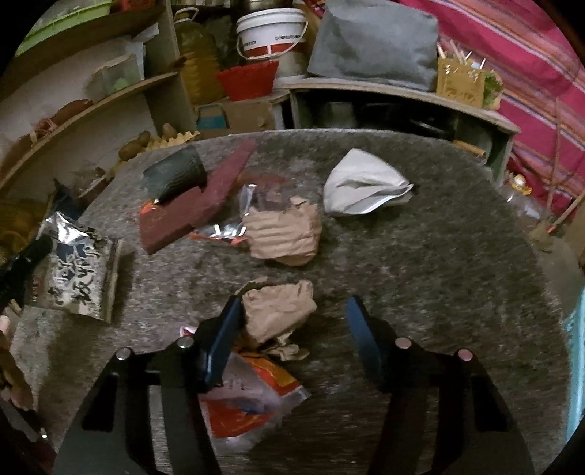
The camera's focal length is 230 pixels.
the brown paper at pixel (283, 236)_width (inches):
2.1
